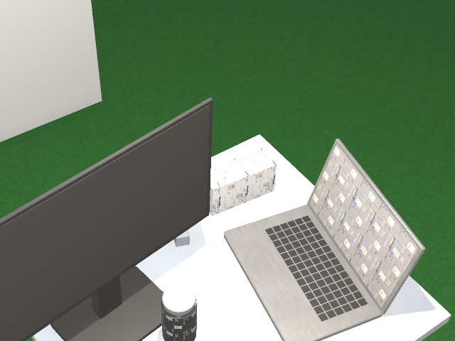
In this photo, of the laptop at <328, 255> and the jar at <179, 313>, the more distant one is the laptop.
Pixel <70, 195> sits 1.20 m from the camera.
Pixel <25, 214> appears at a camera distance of 1.15 m.
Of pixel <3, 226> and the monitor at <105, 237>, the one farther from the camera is the monitor at <105, 237>.
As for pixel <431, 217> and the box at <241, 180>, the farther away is pixel <431, 217>.
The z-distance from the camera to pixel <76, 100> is 3.03 m.
